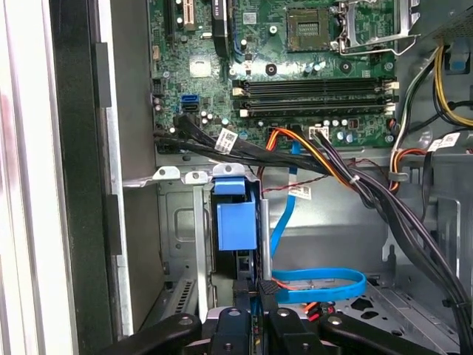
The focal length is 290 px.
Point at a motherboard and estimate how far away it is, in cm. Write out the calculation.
Position in the image: (253, 66)
Endpoints: (151, 73), (394, 73)
Size in pixels = 394 - 151 = 243 px
Actual size ≈ 24.4 cm
Depth = focal length * actual size / size in pixels = 290 * 24.4 / 243 = 29.1 cm
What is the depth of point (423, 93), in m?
0.302
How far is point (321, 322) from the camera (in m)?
0.107
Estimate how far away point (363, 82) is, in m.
0.289
